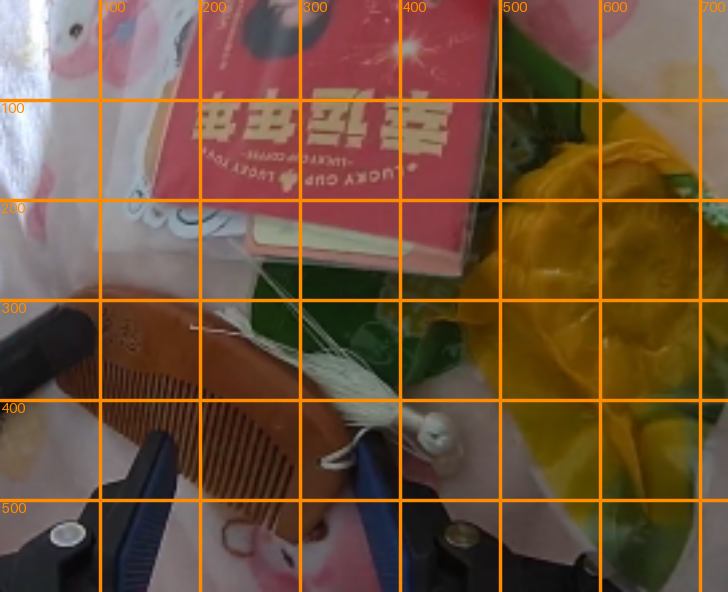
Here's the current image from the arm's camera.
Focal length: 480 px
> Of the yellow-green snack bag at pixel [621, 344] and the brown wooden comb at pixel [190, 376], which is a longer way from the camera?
The brown wooden comb
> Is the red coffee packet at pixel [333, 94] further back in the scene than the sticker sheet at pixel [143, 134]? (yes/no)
No
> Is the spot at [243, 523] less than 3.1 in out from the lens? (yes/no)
No
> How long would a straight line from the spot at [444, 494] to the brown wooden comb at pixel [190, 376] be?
2.9 in
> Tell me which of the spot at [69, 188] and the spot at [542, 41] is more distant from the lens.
The spot at [69, 188]
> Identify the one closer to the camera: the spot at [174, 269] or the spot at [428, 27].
The spot at [428, 27]
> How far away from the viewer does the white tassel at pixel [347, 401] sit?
4.4 in
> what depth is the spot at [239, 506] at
4.7 in
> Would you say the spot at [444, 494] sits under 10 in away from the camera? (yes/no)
Yes
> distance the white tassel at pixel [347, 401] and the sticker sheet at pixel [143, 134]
4.1 in
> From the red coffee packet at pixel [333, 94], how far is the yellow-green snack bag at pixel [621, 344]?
3.0 in
